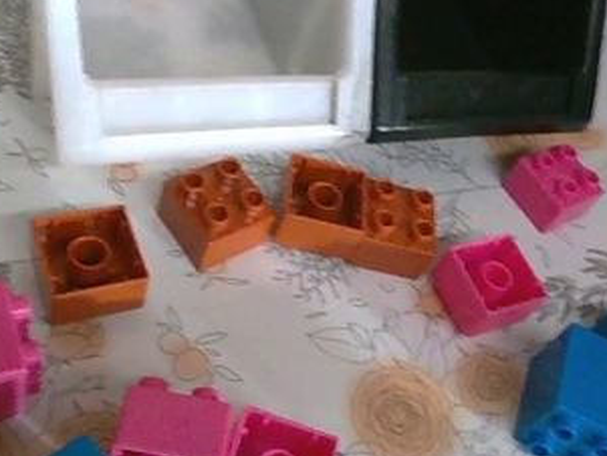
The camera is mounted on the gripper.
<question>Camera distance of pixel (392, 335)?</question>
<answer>30.1 cm</answer>
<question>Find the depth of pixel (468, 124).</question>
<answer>33.8 cm</answer>
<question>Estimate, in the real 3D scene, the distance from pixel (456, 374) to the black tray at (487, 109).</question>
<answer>11.8 cm</answer>
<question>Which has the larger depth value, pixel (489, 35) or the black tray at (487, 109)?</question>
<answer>pixel (489, 35)</answer>
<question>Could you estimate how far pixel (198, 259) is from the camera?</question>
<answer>29.0 cm</answer>
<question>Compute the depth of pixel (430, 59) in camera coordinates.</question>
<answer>40.3 cm</answer>
